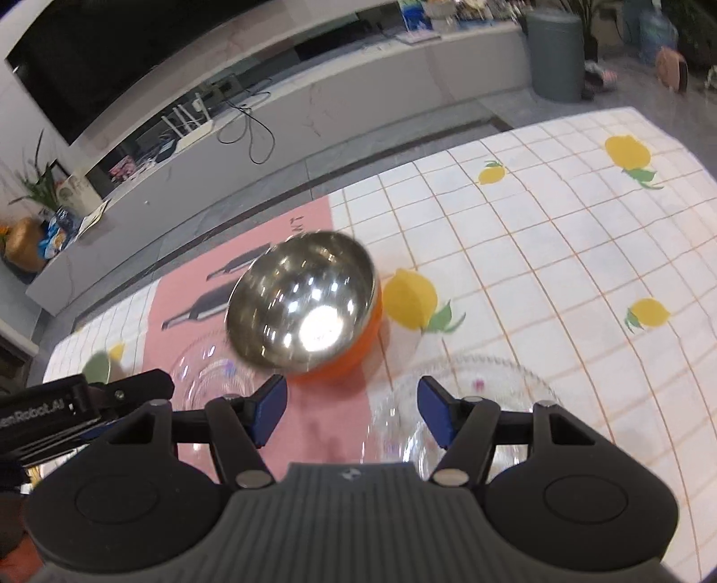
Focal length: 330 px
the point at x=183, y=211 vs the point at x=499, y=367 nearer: The point at x=499, y=367.
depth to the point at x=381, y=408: 241 millimeters.
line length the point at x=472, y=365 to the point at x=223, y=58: 1524 millimeters.
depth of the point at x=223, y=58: 1078 millimeters.
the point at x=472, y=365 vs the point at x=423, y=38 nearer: The point at x=472, y=365.
